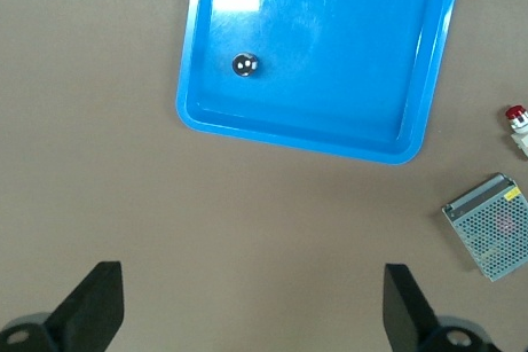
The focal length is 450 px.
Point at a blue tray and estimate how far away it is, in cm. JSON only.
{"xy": [369, 145], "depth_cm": 61.0}
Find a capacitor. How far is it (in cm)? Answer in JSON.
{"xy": [245, 65], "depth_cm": 56.0}
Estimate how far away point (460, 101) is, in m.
0.61
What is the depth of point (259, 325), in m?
0.67
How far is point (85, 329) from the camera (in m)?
0.12
